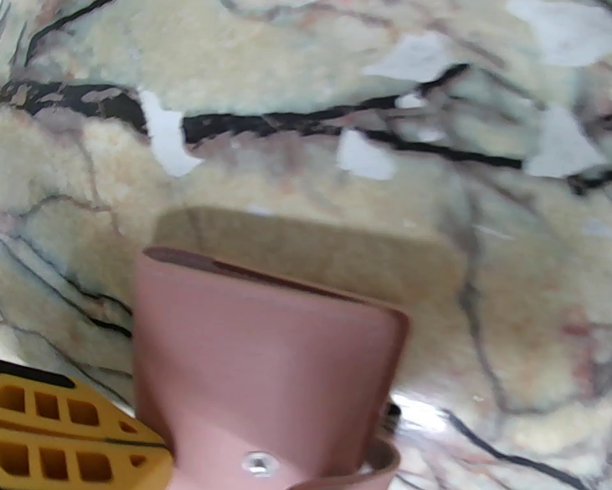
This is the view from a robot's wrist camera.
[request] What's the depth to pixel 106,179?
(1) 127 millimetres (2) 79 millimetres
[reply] (1) 127 millimetres
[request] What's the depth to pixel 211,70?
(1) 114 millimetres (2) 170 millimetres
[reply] (1) 114 millimetres
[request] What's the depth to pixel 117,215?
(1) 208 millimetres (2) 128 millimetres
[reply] (2) 128 millimetres
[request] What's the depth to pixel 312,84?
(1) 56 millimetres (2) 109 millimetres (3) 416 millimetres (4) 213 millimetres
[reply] (2) 109 millimetres
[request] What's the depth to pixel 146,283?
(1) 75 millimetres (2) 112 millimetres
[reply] (2) 112 millimetres
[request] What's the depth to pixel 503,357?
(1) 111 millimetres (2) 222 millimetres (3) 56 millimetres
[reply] (1) 111 millimetres
